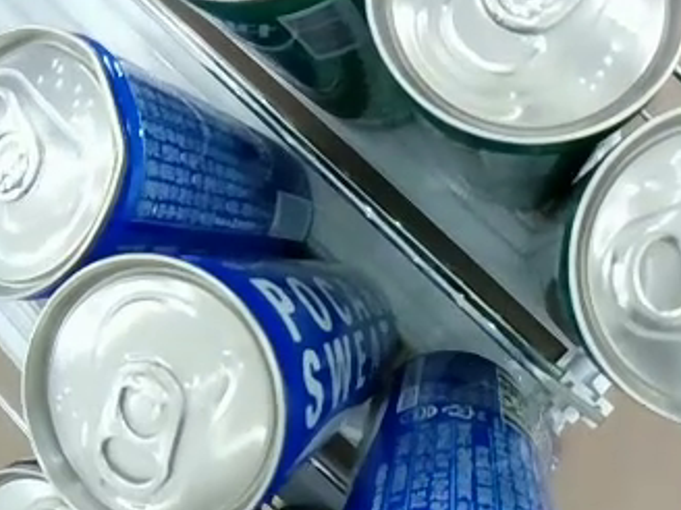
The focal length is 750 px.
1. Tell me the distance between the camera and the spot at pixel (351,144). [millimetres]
256 millimetres
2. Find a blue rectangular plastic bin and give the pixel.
no blue rectangular plastic bin visible
